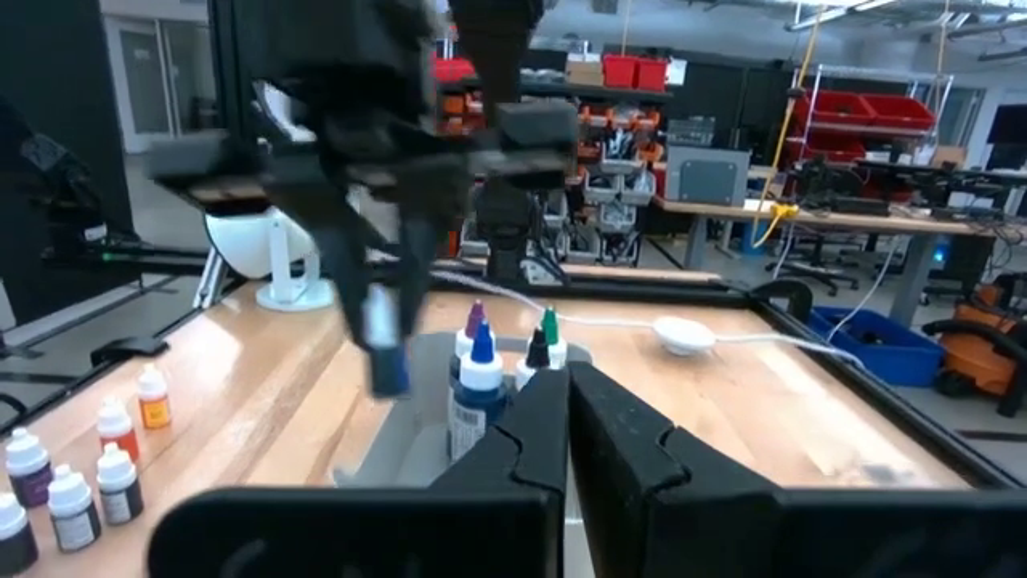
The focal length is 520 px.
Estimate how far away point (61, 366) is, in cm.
197.2
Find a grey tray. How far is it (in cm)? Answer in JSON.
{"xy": [405, 463], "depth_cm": 37.2}
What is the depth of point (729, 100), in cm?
361.1
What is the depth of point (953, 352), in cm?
222.4
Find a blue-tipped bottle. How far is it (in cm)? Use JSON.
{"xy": [475, 408], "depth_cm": 32.3}
